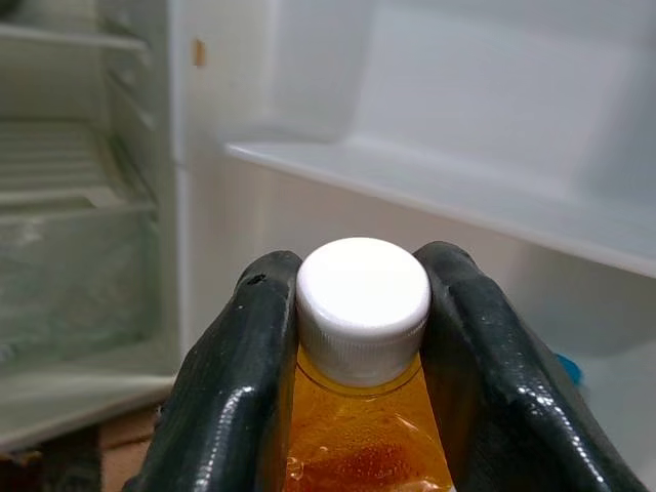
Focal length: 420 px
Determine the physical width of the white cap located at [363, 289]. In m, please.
about 0.024 meters

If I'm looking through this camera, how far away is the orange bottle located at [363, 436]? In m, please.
about 0.092 meters

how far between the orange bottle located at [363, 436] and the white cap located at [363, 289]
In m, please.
about 0.037 meters

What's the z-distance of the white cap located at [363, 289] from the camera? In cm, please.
about 7.9 centimeters

